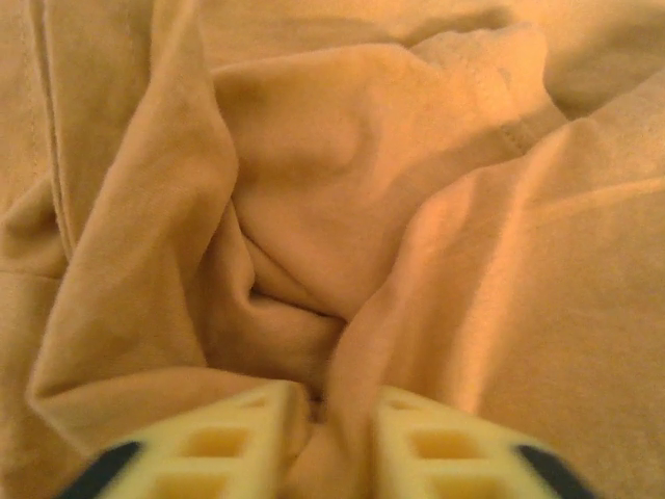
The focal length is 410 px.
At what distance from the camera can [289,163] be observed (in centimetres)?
10.6

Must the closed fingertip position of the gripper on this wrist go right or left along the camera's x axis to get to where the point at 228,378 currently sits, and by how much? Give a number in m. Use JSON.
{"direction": "left", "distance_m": 0.021}

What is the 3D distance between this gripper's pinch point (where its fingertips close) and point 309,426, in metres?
0.01

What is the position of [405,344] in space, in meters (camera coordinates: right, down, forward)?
(0.018, 0.020, 0.090)

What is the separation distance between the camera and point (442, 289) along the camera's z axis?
3.69 inches

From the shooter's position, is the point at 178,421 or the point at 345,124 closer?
the point at 178,421

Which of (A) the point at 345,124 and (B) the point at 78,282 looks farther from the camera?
(A) the point at 345,124

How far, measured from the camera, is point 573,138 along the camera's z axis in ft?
0.33

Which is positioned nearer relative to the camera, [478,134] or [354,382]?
[354,382]

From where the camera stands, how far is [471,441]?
0.07m

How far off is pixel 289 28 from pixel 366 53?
36mm

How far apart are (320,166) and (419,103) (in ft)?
0.10

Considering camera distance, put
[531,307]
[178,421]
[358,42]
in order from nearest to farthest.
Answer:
1. [178,421]
2. [531,307]
3. [358,42]

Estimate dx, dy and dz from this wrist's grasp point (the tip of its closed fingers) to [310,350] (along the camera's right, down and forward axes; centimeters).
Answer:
(-0.5, -1.0, 0.9)

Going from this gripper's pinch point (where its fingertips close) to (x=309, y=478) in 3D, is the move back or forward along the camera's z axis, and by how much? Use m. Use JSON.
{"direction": "back", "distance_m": 0.020}

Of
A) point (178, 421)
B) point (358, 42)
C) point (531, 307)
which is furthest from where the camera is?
point (358, 42)

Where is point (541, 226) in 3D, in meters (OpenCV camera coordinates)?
(0.051, -0.006, 0.095)

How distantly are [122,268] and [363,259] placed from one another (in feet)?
0.18

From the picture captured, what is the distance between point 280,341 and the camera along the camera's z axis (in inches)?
3.98

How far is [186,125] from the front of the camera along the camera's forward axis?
0.08 metres

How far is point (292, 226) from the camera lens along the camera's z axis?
4.19 inches

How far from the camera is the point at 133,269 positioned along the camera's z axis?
0.257ft

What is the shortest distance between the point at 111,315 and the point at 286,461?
43 millimetres

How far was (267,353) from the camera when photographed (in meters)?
0.10

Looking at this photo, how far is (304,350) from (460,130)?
71 millimetres

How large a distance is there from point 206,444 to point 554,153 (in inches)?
3.94

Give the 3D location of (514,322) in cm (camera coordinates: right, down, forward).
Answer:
(4.2, 1.6, 9.1)
